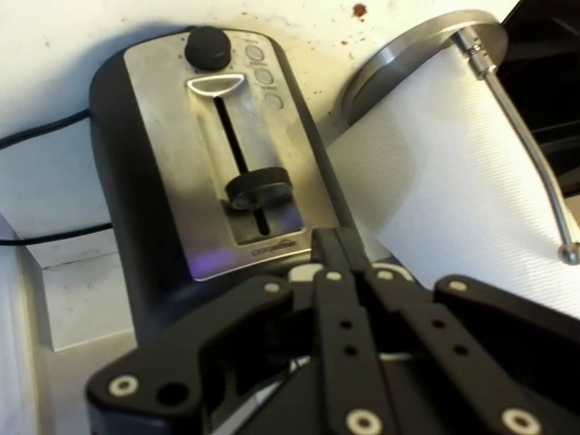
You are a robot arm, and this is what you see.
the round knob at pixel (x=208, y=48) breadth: 3 cm.
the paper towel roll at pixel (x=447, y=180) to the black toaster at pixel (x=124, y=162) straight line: 27 cm.
